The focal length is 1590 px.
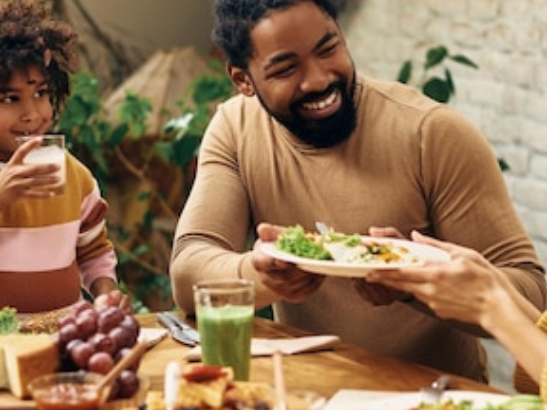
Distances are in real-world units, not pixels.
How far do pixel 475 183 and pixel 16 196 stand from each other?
0.84 meters

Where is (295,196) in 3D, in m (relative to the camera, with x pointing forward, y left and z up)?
(3.04, -0.04, 0.02)

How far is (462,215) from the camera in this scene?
2.92 meters

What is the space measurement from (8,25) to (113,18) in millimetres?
2876

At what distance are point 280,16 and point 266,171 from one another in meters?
0.31

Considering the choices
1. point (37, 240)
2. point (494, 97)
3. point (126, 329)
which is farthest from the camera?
point (494, 97)

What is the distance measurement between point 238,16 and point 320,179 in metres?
0.35

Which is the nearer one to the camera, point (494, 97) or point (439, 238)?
point (439, 238)

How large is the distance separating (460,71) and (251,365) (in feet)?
9.08

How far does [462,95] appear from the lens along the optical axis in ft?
16.8

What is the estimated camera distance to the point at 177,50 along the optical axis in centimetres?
543

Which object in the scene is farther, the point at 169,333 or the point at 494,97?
the point at 494,97

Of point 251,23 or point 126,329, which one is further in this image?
point 251,23

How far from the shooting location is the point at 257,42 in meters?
2.99

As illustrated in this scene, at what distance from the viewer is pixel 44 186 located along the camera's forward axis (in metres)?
2.75

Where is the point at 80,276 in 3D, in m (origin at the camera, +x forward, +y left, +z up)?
(3.07, 0.37, -0.14)

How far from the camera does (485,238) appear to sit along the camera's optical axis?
2894 millimetres

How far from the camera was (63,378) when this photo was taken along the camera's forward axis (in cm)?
219

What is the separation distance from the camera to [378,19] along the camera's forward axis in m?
5.56

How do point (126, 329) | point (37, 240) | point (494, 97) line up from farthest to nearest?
point (494, 97), point (37, 240), point (126, 329)

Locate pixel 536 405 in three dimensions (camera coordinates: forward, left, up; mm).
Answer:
(2107, -351, -267)

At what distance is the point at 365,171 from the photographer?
2.99 metres

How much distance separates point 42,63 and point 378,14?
2.68 m
